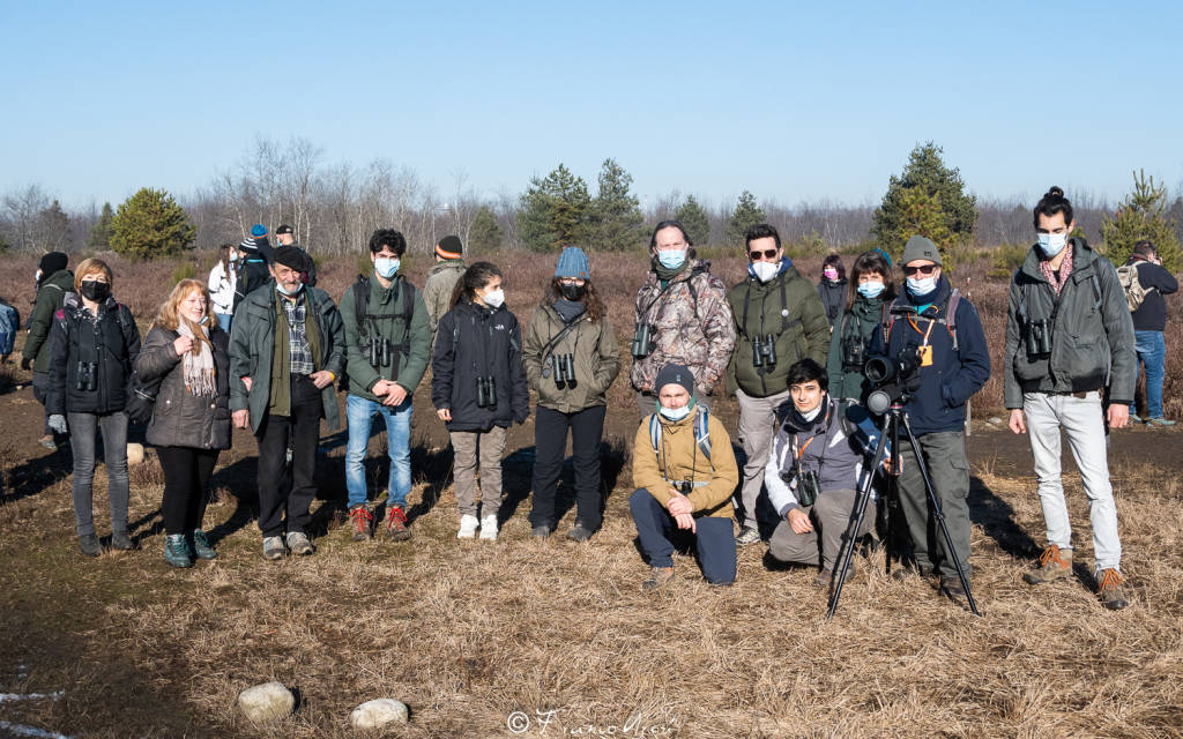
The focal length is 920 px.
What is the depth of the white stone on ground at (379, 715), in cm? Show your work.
Edge pixels: (350, 720), (407, 706)
Actual size ~ 23.1 cm
Size in pixels = sqrt((407 - 350)**2 + (720 - 706)**2) = 59 px
Distance = focal length * actual size / size in pixels = 920 * 23.1 / 59 = 360.2 cm
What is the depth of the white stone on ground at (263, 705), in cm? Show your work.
Edge pixels: (237, 702), (295, 702)
Actual size ~ 23.4 cm
Size in pixels = 295 - 237 = 58 px
Distance = focal length * actual size / size in pixels = 920 * 23.4 / 58 = 371.2 cm
